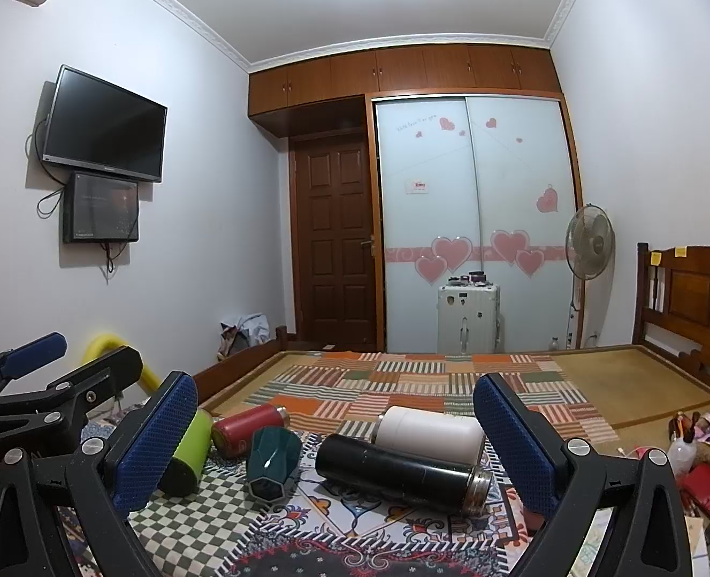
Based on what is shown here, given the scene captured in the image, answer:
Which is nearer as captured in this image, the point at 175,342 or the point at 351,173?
the point at 175,342

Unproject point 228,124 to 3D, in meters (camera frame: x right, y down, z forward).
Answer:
(-0.940, -1.240, 2.146)

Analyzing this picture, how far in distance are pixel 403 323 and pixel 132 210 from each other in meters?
1.866

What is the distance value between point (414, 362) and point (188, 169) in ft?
5.539

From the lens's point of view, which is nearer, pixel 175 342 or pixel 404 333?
pixel 175 342

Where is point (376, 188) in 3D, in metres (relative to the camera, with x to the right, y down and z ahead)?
(0.161, -0.712, 2.283)

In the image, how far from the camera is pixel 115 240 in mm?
1169

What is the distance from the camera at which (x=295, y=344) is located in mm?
3071

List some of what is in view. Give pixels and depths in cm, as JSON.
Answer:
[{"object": "white flask", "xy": [432, 433], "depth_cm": 37.0}]

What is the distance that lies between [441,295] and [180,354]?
158.0 centimetres

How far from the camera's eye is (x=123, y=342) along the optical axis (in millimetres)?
1251

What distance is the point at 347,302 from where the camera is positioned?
3.066 m

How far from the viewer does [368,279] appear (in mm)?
2989

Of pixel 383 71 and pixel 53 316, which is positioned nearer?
pixel 53 316

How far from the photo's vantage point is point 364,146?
287.1 centimetres

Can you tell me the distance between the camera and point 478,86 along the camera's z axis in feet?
6.562

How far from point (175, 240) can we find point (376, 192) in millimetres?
1385

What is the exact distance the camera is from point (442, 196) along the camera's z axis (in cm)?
220.9
